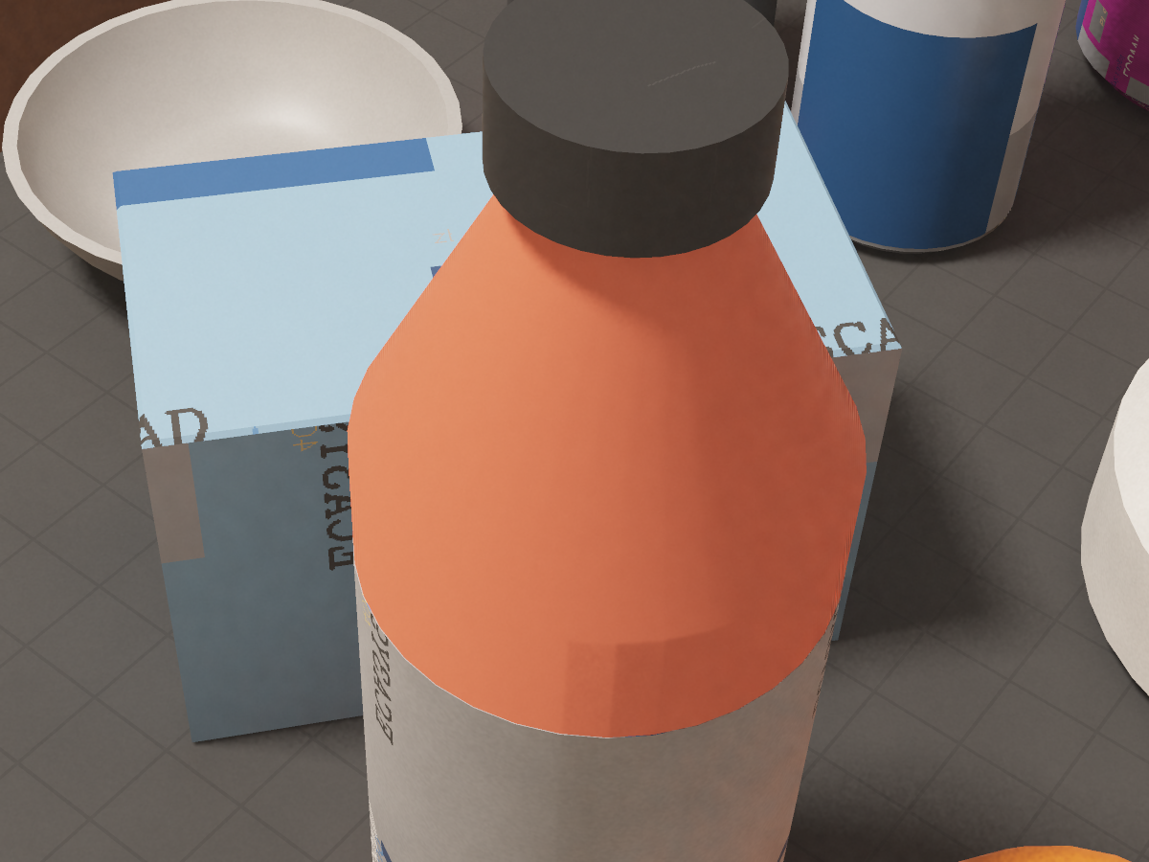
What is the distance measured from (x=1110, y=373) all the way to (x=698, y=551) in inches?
9.26

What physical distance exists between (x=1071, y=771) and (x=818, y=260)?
10.3 centimetres

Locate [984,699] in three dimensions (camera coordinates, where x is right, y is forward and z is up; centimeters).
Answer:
(7.4, 36.7, -4.9)

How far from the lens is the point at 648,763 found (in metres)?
0.234

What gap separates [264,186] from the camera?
1.109 feet

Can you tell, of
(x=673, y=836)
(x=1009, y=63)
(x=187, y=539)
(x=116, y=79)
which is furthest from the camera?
(x=116, y=79)

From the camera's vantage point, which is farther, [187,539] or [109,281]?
[109,281]

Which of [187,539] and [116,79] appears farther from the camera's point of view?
[116,79]

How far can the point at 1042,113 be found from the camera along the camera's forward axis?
1.595 feet

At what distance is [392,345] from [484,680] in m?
0.040

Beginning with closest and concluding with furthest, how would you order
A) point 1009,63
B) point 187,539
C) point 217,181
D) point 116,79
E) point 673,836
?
point 673,836 → point 187,539 → point 217,181 → point 1009,63 → point 116,79

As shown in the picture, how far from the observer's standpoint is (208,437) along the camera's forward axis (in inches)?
11.78

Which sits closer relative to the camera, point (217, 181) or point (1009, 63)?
point (217, 181)

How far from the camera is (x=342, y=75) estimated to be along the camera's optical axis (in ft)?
1.511

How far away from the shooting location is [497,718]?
23.1 cm

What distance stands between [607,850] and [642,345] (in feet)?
0.240

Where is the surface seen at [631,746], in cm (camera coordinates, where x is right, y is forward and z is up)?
(0.7, 23.1, -3.6)

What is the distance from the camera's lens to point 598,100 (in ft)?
0.633

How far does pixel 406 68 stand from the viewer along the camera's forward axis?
450 mm

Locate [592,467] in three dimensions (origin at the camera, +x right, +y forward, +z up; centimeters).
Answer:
(0.2, 21.0, -0.4)

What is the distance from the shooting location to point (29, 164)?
42.3 centimetres

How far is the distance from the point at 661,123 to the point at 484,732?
3.13 inches
